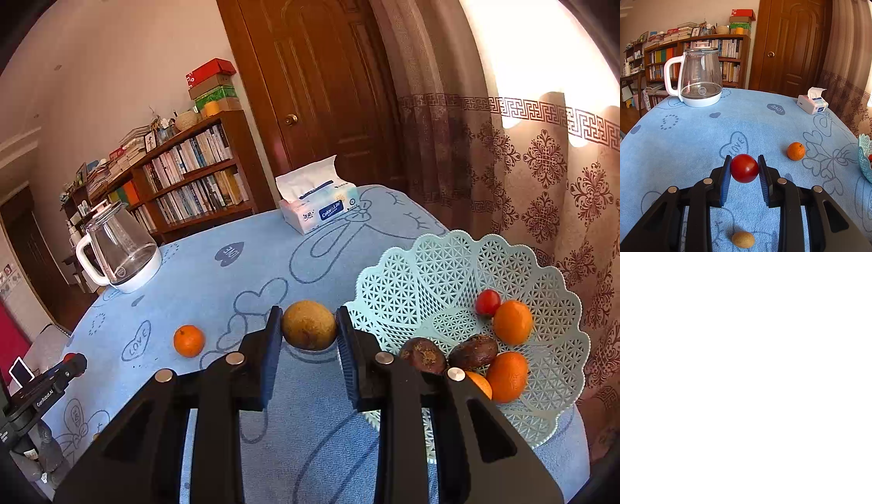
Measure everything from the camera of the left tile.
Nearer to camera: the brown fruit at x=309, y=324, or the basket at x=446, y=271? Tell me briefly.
The brown fruit.
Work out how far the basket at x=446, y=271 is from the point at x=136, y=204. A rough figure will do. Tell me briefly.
I get 195 centimeters.
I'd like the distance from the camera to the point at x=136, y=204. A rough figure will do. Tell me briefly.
Estimated at 145 centimeters.
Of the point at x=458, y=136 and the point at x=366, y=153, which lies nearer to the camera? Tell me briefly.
The point at x=458, y=136, I think.
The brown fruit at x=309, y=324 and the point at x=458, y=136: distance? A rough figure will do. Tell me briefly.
92 centimeters or so.
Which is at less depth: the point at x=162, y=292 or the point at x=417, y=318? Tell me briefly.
The point at x=417, y=318 is closest.
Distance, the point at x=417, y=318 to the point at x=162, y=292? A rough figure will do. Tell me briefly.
~42 centimeters
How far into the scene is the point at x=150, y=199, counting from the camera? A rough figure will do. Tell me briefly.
It's roughly 137 centimeters from the lens.
